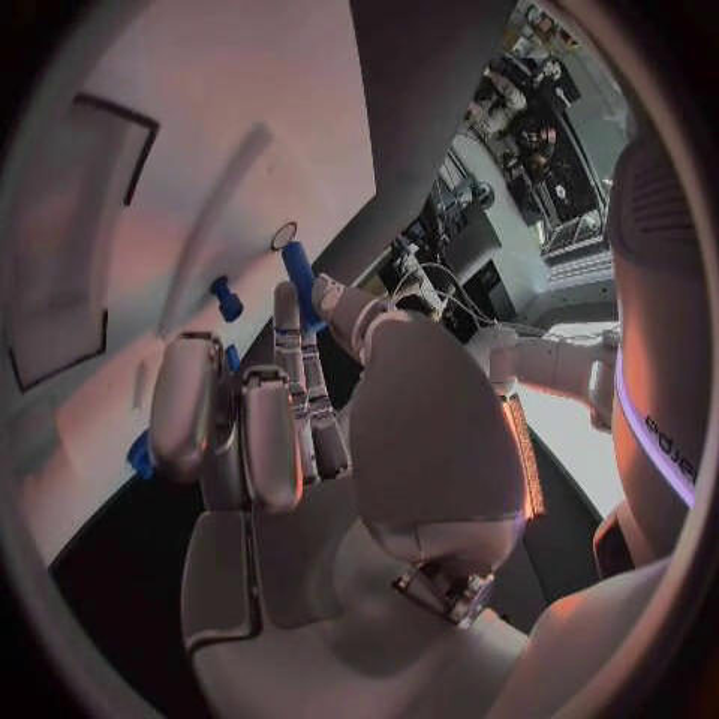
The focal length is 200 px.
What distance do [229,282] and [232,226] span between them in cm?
3.8

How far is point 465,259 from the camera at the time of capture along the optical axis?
1292 mm

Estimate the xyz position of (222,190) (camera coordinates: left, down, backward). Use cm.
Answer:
(5.4, -5.6, -6.2)

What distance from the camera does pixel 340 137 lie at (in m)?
0.089

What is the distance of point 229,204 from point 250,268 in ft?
0.177

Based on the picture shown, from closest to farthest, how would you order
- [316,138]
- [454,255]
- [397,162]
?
[316,138]
[397,162]
[454,255]

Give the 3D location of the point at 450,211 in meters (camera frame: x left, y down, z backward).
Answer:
(-0.727, -0.887, -1.263)

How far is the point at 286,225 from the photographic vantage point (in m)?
0.119

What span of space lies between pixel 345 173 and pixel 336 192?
0.016m

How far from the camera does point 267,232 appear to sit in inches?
4.25

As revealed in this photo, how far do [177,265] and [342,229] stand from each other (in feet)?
0.591

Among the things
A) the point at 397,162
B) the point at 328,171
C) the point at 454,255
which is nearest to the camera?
the point at 328,171

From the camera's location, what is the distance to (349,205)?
174mm

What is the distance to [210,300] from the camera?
10.7 centimetres

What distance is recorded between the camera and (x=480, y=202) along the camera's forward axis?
1.139 meters

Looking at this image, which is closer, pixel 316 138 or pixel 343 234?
pixel 316 138

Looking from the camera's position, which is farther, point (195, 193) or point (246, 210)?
point (246, 210)

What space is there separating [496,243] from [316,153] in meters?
1.607

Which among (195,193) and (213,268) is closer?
(195,193)

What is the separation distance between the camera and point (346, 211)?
0.180 metres

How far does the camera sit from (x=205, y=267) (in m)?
0.084

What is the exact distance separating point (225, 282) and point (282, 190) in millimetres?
53

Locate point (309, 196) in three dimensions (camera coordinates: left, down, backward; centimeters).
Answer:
(2.9, -8.6, -11.6)
